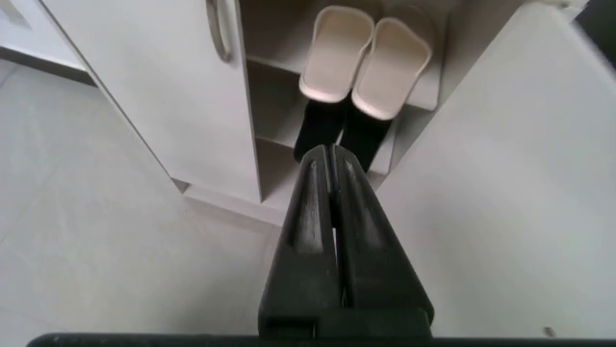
the depth at the spot at pixel (21, 216) in inches?

35

depth of the spot at pixel (143, 253)
Give it in inches.

34

In this photo, does the spot at pixel (121, 241) lie less than 20 in from the point the shot was taken from? (yes/no)

no

